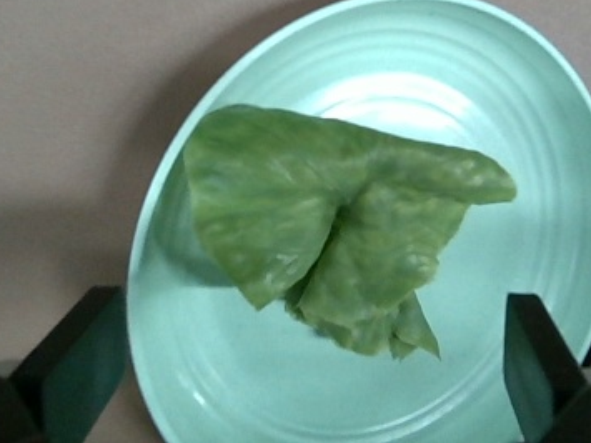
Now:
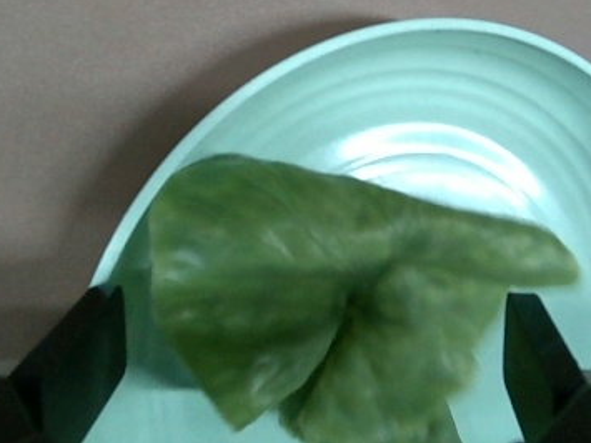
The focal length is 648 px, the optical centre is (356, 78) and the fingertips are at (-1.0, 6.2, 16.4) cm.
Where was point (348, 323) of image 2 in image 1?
[336, 229]
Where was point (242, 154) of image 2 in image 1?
[249, 103]
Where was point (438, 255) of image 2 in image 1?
[404, 176]
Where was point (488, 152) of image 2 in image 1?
[443, 94]
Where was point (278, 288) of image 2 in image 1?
[284, 205]
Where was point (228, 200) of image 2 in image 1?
[243, 140]
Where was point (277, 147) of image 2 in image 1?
[275, 96]
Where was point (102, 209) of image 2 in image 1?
[141, 151]
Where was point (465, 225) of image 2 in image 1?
[423, 153]
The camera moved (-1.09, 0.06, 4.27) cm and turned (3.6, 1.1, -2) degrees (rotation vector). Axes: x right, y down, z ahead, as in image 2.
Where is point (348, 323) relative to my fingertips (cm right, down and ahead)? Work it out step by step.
Match in image 1: (336, 229)
Lens distortion: small
Corrected for the turn = (336, 229) rotated by (-3.6, -1.1, 2) degrees = (317, 272)
Parallax in y = 272 − 323 = -51 px
Pixels from centre = 272 − 78 = 194 px
Depth = (focal length × move down − pixels from centre × move ahead) / parallax = (648 × 0.06 − 194 × 4.27) / (-51) = (38.88 − 828.38) / (-51) = -789.5 / (-51) = 15.5 cm
Right of the camera = (x − centre x) × depth / focal length = (348 − 356) × 15.5 / 648 = -0.2 cm
Down from the camera = (y − centre y) × depth / focal length = (323 − 78) × 15.5 / 648 = 5.9 cm
Offset = (right, down, depth) − fingertips = (-0.2, 5.9, 15.5) − (-1.0, 6.2, 16.4) = (0.8, -0.3, -0.9) cm
Between the fingers? yes
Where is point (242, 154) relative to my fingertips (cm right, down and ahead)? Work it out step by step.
Match in image 1: (249, 103)
Lens distortion: small
Corrected for the turn = (249, 103) rotated by (-3.6, -1.1, 2) degrees = (234, 140)
Parallax in y = 140 − 154 = -14 px
Pixels from centre = 140 − 78 = 62 px
Depth = (focal length × move down − pixels from centre × move ahead) / parallax = (648 × 0.06 − 62 × 4.27) / (-14) = (38.88 − 264.74) / (-14) = -225.86 / (-14) = 16.1 cm
Right of the camera = (x − centre x) × depth / focal length = (242 − 356) × 16.1 / 648 = -2.8 cm
Down from the camera = (y − centre y) × depth / focal length = (154 − 78) × 16.1 / 648 = 1.9 cm
Offset = (right, down, depth) − fingertips = (-2.8, 1.9, 16.1) − (-1.0, 6.2, 16.4) = (-1.8, -4.3, -0.3) cm
Between the fingers? no
